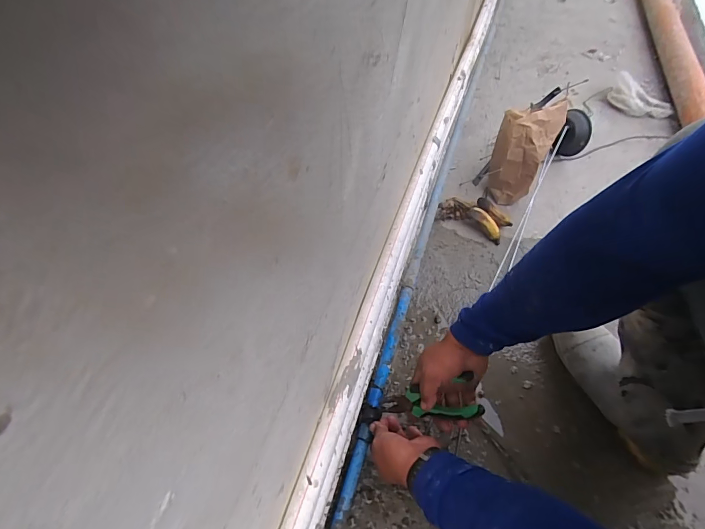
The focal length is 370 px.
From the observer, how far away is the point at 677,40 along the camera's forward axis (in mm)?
1361

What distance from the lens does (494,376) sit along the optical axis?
701 mm

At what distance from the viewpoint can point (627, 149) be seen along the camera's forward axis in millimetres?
1081

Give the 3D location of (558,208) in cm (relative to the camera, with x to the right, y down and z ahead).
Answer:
(56.0, -15.3, 99.3)

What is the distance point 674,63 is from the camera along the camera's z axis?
4.114 ft

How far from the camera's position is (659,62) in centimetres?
134.7

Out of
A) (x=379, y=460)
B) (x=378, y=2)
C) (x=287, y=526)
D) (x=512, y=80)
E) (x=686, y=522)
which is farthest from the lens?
(x=512, y=80)

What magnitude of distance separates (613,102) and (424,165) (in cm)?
98.3

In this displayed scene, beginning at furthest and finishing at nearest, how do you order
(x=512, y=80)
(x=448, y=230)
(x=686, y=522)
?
(x=512, y=80) > (x=448, y=230) > (x=686, y=522)

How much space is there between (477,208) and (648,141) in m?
0.644

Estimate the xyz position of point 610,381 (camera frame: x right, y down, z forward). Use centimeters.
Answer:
(43.2, 19.6, 61.4)

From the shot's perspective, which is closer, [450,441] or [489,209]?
[450,441]

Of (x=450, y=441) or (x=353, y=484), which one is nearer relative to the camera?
(x=353, y=484)

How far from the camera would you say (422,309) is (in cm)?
77.7

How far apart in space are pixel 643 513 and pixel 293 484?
58.0cm

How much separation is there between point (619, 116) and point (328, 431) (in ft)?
4.381

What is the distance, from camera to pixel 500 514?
344mm

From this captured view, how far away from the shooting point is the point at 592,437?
2.114 ft

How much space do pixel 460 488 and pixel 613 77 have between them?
1456mm

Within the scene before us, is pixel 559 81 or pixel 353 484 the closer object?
pixel 353 484

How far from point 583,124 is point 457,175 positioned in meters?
0.353

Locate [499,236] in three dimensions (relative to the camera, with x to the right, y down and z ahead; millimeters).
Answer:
(351, -67, 873)

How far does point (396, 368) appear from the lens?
0.709 m
